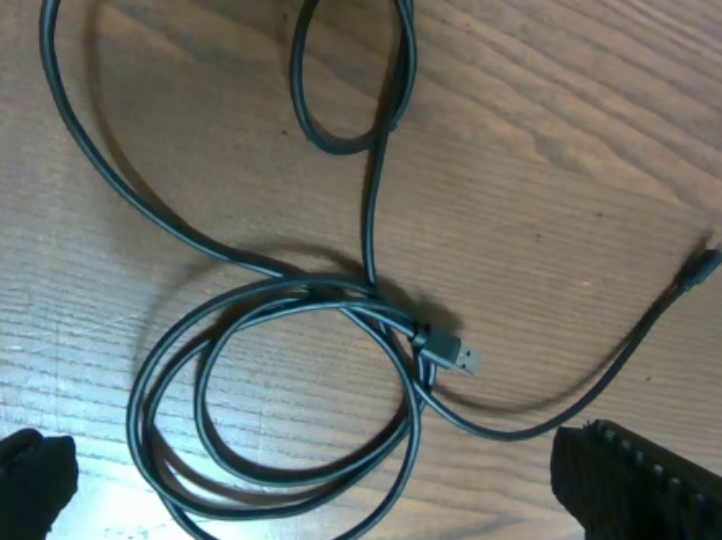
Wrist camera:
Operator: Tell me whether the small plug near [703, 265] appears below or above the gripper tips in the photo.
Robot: above
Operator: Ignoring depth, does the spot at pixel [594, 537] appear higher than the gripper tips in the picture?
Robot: no
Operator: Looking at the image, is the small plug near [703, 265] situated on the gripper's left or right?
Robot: right
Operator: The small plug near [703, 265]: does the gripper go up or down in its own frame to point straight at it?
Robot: down
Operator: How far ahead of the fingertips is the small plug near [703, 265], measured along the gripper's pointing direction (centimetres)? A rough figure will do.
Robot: 19
